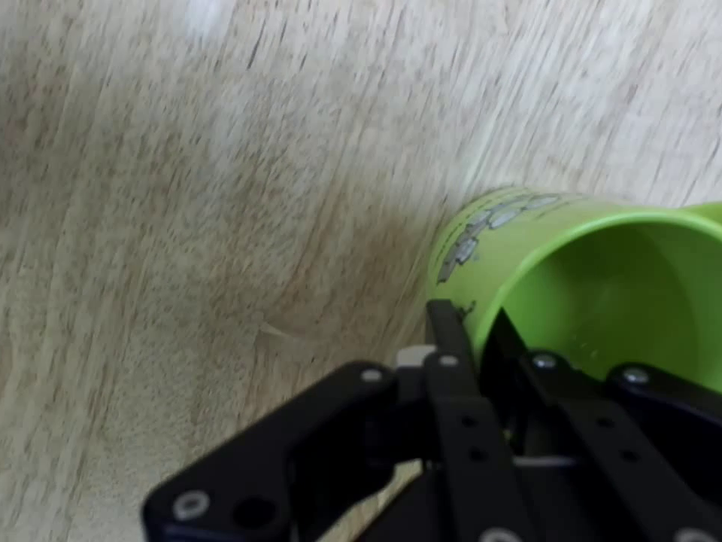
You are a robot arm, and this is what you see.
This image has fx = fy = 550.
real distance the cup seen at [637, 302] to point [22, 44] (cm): 25
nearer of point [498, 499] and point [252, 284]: point [498, 499]
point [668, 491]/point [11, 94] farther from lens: point [11, 94]
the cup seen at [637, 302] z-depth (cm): 21
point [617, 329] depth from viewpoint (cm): 22
